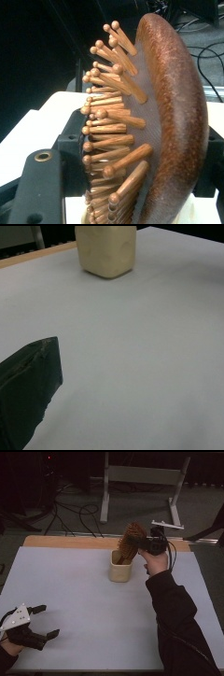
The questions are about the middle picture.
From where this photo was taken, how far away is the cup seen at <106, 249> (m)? ~0.322 m
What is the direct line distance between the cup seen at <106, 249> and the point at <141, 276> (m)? ~0.083 m
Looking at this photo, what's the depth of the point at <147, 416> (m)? ~0.165 m
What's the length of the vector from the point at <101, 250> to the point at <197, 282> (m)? ~0.176 m
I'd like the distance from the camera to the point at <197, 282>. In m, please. ~0.348 m
